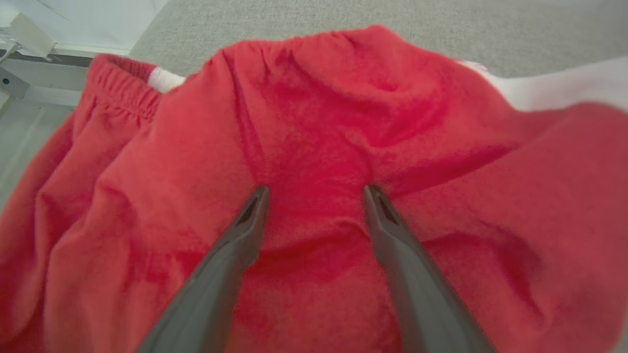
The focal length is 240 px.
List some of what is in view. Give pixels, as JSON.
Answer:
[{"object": "garment", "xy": [314, 123]}]

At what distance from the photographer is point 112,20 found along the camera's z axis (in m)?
0.407
